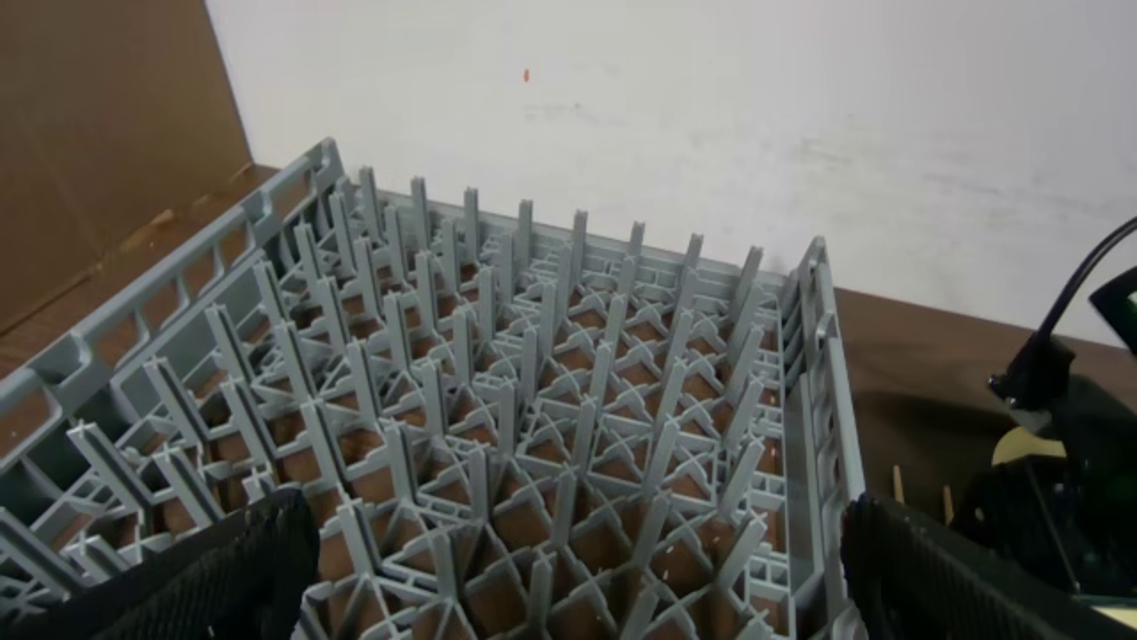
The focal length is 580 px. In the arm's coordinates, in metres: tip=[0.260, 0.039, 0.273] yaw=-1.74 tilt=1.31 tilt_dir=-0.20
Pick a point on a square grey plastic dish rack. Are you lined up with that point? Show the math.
Square grey plastic dish rack: at (542, 400)
Spot straight below the gripper: below the image
Gap right in the image: about 0.003 m
Gap up in the image: about 0.250 m
Image right, in the arm's axes = (cos(yaw), sin(yaw)) = (cos(-1.74), sin(-1.74)) = (-0.168, -0.986)
Image up, in the arm's axes = (-sin(yaw), cos(yaw)) = (0.986, -0.168)
Move = gap right * image right + gap up * image up = 0.003 * (-0.168, -0.986) + 0.250 * (0.986, -0.168) = (0.246, -0.045) m
Target = tip + move = (0.260, 0.039) + (0.246, -0.045) = (0.506, -0.006) m
Length of the move = sqrt(0.246^2 + (-0.045)^2) = 0.250 m
Lined up (within 0.02 m)? 0.250 >= 0.02, so no
